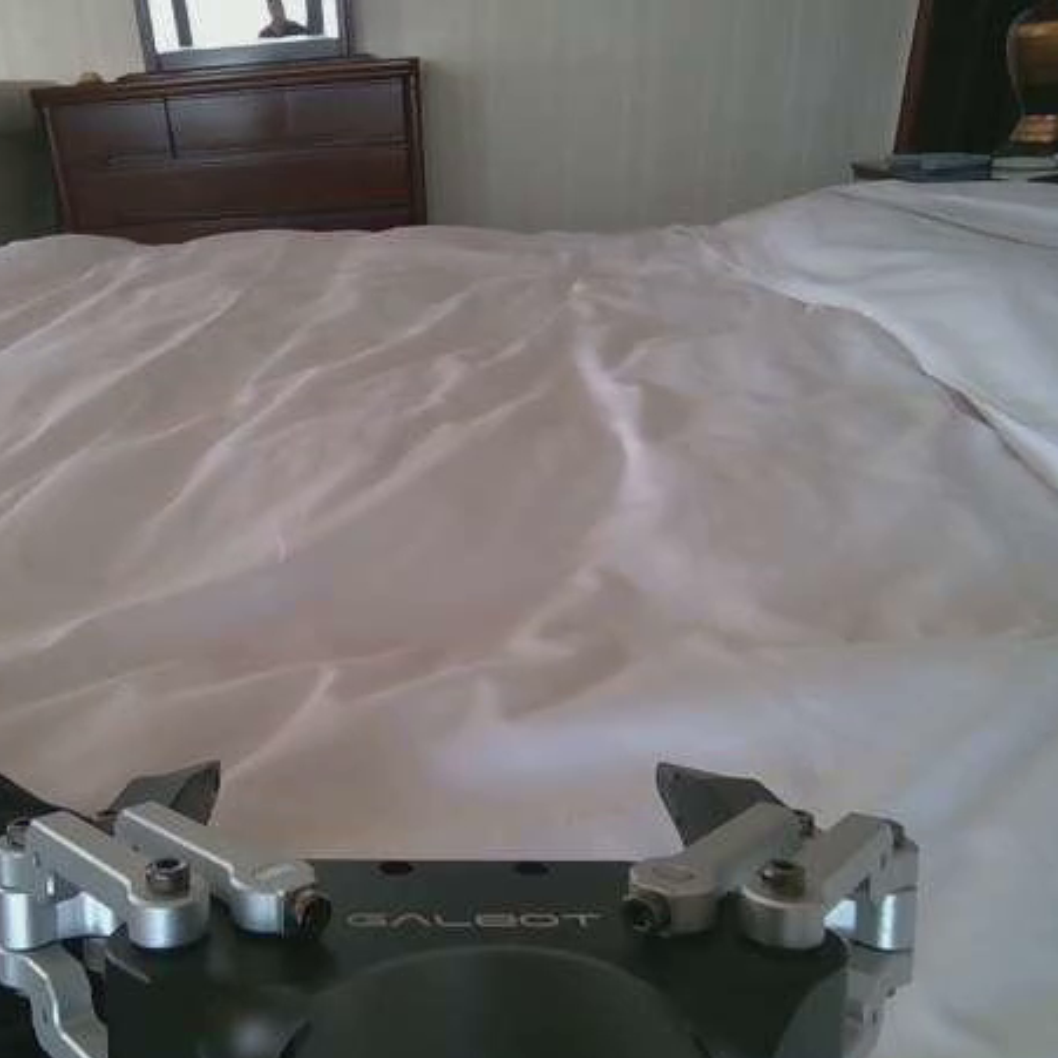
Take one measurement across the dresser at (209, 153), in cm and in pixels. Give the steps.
True size ≈ 112.6 cm
Opposite edges: (54, 164), (422, 140)
Apparent size = √((422 − 54)² + (164 − 140)²) = 369 px
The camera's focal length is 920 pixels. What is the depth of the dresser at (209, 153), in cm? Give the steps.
Depth = focal length × true size / apparent size = 920 × 112.6 / 369 = 280.7 cm
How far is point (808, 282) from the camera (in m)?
0.904
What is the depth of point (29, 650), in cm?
40.6
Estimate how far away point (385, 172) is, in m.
2.764
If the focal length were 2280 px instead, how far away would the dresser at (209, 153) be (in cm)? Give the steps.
Depth = focal length × true size / apparent size = 2280 × 112.6 / 369 = 695.7 cm
